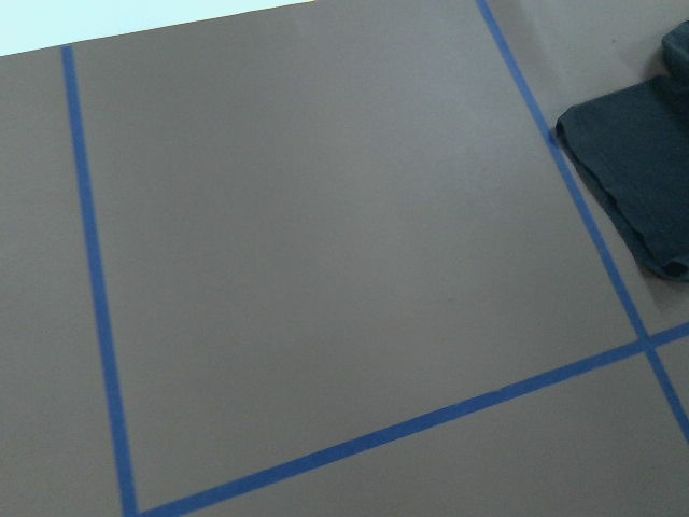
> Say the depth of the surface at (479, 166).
44.7cm.
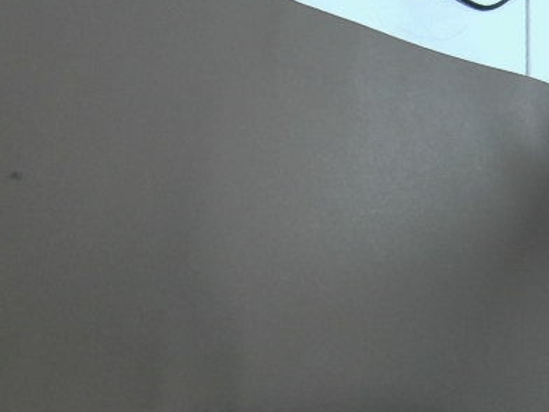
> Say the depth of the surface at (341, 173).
27.2cm.
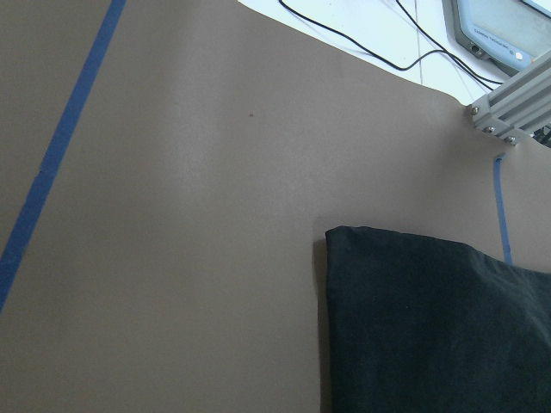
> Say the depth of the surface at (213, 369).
24.2cm.
